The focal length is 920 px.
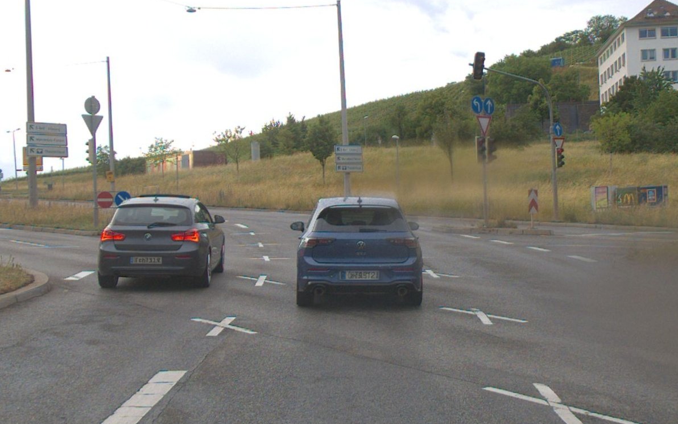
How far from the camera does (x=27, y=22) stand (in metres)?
43.6

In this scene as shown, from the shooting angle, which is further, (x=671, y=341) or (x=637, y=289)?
(x=637, y=289)

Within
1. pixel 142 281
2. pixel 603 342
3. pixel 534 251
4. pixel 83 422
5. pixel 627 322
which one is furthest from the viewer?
pixel 534 251

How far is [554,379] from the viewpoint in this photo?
788 centimetres

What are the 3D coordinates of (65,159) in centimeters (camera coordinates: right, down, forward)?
(-1304, -242, 4434)

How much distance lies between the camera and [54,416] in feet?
22.0

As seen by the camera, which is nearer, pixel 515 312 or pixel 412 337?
pixel 412 337

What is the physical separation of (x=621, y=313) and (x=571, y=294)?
2.35m

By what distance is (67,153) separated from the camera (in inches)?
1747

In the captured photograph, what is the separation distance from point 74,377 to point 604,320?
6.48m

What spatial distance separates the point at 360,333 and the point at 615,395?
415cm

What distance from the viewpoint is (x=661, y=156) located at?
6583 cm

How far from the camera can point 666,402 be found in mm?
7053

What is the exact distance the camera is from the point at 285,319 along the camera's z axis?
38.2ft

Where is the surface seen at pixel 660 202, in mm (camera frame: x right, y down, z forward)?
(13407, -385, 37812)

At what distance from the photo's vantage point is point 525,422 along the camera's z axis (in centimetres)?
644

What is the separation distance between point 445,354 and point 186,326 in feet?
11.4

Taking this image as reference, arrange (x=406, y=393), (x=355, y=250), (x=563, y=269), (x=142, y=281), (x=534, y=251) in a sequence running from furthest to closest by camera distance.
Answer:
(x=534, y=251) → (x=563, y=269) → (x=142, y=281) → (x=355, y=250) → (x=406, y=393)

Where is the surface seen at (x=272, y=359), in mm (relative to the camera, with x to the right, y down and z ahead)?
(-642, 1358, 8902)

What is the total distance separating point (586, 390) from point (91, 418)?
3878 millimetres

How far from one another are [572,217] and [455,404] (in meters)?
33.9

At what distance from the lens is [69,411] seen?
6.84 meters

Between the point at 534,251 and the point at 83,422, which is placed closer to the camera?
the point at 83,422
